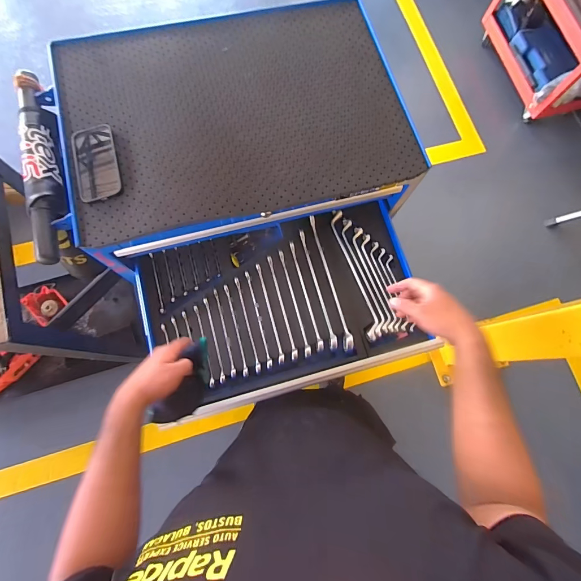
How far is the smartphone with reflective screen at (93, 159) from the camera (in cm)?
61.5
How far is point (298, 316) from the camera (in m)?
0.726
